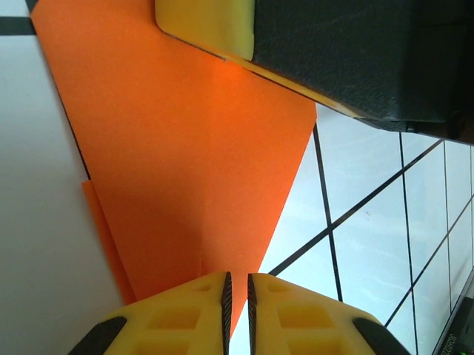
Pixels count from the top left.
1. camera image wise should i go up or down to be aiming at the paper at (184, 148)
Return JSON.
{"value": "up"}
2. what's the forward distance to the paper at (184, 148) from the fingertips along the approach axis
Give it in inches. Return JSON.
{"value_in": 0.8}
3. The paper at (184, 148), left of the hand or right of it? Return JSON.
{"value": "left"}
